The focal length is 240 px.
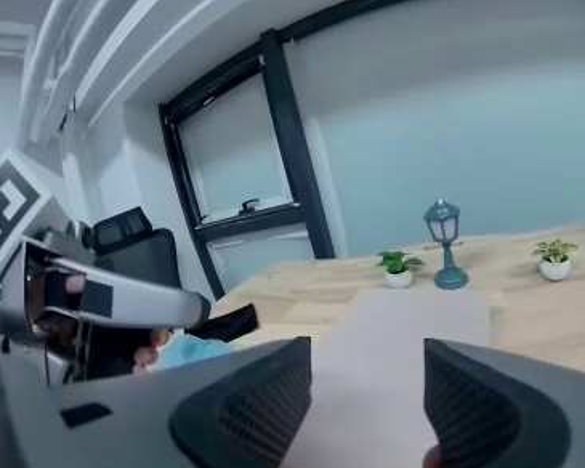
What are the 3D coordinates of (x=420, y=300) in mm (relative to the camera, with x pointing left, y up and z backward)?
(-202, -112, -346)

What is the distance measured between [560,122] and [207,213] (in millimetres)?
1980

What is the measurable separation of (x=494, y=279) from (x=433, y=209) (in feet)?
0.676

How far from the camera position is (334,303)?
1.813 feet

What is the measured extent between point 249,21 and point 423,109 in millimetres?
860

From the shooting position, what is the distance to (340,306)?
0.531 meters

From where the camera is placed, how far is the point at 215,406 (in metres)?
0.062

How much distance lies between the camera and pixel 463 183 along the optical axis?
0.822 meters

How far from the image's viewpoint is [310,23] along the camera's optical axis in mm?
899

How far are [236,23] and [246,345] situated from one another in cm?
120.4

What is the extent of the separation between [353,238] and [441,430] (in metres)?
1.140

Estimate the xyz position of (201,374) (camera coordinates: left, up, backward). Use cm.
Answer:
(3.2, -4.6, -7.7)

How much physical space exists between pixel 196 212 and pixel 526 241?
1.734 m

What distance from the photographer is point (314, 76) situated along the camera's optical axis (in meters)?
1.024

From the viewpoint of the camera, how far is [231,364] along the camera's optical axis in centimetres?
8.5

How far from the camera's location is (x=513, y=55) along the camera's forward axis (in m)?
0.547

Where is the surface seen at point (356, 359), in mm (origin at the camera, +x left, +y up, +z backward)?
(-76, -164, -286)

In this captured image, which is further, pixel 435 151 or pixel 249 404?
pixel 435 151

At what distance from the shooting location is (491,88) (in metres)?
0.647

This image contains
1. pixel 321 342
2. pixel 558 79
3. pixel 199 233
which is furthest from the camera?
pixel 199 233

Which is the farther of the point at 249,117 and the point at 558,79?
the point at 249,117

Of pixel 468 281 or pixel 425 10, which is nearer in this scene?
pixel 468 281

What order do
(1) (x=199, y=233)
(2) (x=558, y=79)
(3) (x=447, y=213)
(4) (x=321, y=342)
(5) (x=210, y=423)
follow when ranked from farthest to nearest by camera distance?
1. (1) (x=199, y=233)
2. (2) (x=558, y=79)
3. (3) (x=447, y=213)
4. (4) (x=321, y=342)
5. (5) (x=210, y=423)
